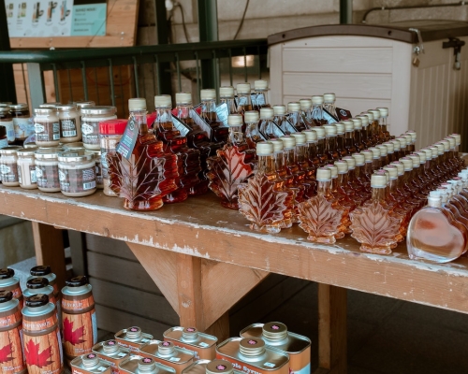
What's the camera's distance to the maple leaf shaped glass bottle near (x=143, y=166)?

Approximately 1.6 metres

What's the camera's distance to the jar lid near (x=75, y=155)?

Approximately 1.7 metres

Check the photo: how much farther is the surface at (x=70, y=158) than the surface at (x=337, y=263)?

Approximately 0.3 metres

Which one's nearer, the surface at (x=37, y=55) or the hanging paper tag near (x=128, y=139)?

The hanging paper tag near (x=128, y=139)

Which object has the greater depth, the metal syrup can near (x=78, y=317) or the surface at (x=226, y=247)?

The metal syrup can near (x=78, y=317)

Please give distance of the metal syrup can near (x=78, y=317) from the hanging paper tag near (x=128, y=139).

Approximately 0.4 metres

